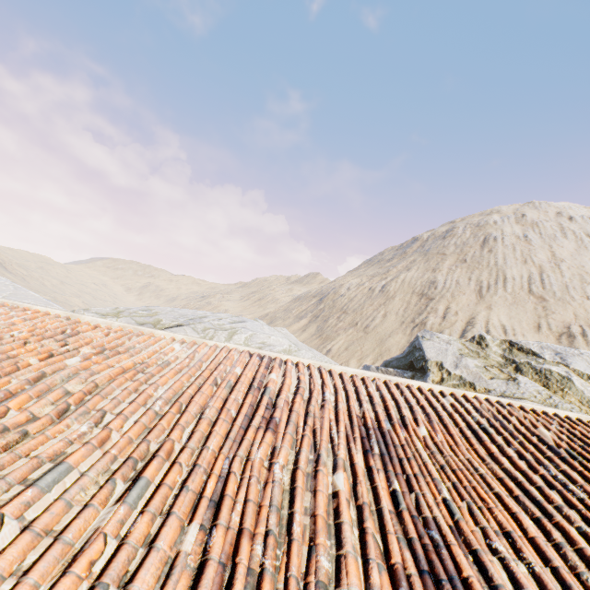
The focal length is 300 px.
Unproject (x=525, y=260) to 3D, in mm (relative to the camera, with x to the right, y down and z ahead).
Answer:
(35622, -5354, 45688)

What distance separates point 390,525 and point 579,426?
4404 mm

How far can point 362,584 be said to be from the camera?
1812 millimetres

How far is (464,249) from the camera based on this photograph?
55094mm

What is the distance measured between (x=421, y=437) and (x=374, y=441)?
0.68 metres

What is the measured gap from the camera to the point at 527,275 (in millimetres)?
42125

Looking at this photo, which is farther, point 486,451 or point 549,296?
point 549,296

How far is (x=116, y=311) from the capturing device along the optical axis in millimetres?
15836

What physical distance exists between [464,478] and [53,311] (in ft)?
21.1

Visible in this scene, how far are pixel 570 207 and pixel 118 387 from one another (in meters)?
86.2

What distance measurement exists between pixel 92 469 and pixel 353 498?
81.2 inches

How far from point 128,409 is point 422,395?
13.4 feet

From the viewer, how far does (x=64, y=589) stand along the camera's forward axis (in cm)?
148

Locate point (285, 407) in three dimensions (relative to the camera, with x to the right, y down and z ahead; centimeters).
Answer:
(-12, 134, 351)

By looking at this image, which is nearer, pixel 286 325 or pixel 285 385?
pixel 285 385

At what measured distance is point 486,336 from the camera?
14867 mm

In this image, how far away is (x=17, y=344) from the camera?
3.84 metres

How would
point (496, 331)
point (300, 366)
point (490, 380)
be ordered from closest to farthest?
point (300, 366) → point (490, 380) → point (496, 331)

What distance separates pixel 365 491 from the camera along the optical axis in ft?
8.14

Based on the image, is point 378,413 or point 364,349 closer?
point 378,413

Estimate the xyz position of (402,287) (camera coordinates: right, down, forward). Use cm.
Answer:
(1815, -132, 4984)

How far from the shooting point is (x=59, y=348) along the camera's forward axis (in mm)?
3887

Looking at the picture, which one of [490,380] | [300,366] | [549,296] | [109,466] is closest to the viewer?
[109,466]
